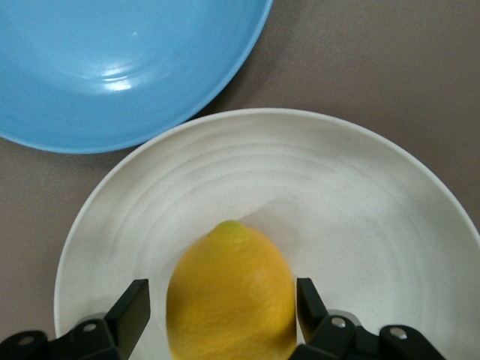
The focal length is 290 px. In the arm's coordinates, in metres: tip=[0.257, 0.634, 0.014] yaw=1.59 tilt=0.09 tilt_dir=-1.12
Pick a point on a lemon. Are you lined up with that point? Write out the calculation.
Lemon: pixel (230, 296)
Going straight down, the gripper lands at: (222, 286)
Error right in the image ≈ 0.009 m
Error up in the image ≈ 0.017 m, after correcting for the viewing angle (in raw pixels, the point is below the landing spot)
Image right, in the arm's axes = (cos(yaw), sin(yaw)) = (cos(1.59), sin(1.59)) = (-0.019, 1.000)
Image up, in the arm's axes = (-sin(yaw), cos(yaw)) = (-1.000, -0.019)
Move = error right × image right + error up × image up = 0.009 × (-0.019, 1.000) + 0.017 × (-1.000, -0.019) = (-0.017, 0.009) m
New position = tip + move = (0.257, 0.634) + (-0.017, 0.009) = (0.240, 0.643) m
Length of the move = √((-0.017)² + 0.009²) = 0.019 m
Lined up (within 0.02 m)? 0.019 < 0.02, so yes
